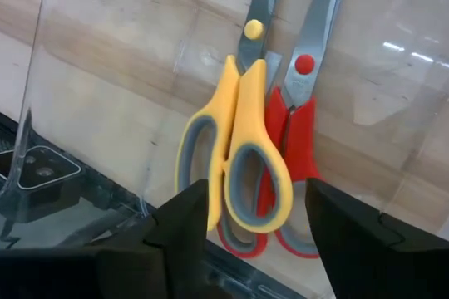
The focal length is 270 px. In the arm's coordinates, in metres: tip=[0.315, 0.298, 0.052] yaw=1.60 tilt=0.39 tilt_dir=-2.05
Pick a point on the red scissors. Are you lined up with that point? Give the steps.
Red scissors: pixel (289, 112)
Where the gripper would land: (275, 178)
Offset right in the picture ≈ 0.002 m
Offset up in the picture ≈ 0.030 m
Picture right, in the arm's axes = (cos(yaw), sin(yaw)) = (cos(1.60), sin(1.60)) = (-0.029, 1.000)
Picture up, in the arm's axes = (-sin(yaw), cos(yaw)) = (-1.000, -0.029)
Move = offset right × picture right + offset up × picture up = 0.002 × (-0.029, 1.000) + 0.030 × (-1.000, -0.029) = (-0.030, 0.001) m
New position = tip + move = (0.315, 0.298) + (-0.030, 0.001) = (0.285, 0.299) m
Distance to move = √((-0.030)² + 0.001²) = 0.030 m
Lined up (within 0.02 m)? 0.030 ≥ 0.02, so no
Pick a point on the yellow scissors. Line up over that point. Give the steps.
Yellow scissors: pixel (232, 112)
Where the gripper would land: (275, 178)
Offset right in the picture ≈ -0.028 m
Offset up in the picture ≈ 0.030 m
Picture right, in the arm's axes = (cos(yaw), sin(yaw)) = (cos(1.60), sin(1.60)) = (-0.029, 1.000)
Picture up, in the arm's axes = (-sin(yaw), cos(yaw)) = (-1.000, -0.029)
Move = offset right × picture right + offset up × picture up = -0.028 × (-0.029, 1.000) + 0.030 × (-1.000, -0.029) = (-0.029, -0.029) m
New position = tip + move = (0.315, 0.298) + (-0.029, -0.029) = (0.286, 0.269) m
Distance to move = √((-0.029)² + (-0.029)²) = 0.041 m
Lined up before the move (within 0.02 m)? 0.041 ≥ 0.02, so no
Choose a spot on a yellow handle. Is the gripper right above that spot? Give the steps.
Yellow handle: pixel (250, 137)
Where the gripper would land: (275, 178)
Offset right in the picture ≈ -0.014 m
Offset up in the picture ≈ 0.018 m
Picture right, in the arm's axes = (cos(yaw), sin(yaw)) = (cos(1.60), sin(1.60)) = (-0.029, 1.000)
Picture up, in the arm's axes = (-sin(yaw), cos(yaw)) = (-1.000, -0.029)
Move = offset right × picture right + offset up × picture up = -0.014 × (-0.029, 1.000) + 0.018 × (-1.000, -0.029) = (-0.018, -0.015) m
New position = tip + move = (0.315, 0.298) + (-0.018, -0.015) = (0.297, 0.283) m
Distance to move = √((-0.018)² + (-0.015)²) = 0.023 m
Lined up (within 0.02 m)? 0.023 ≥ 0.02, so no
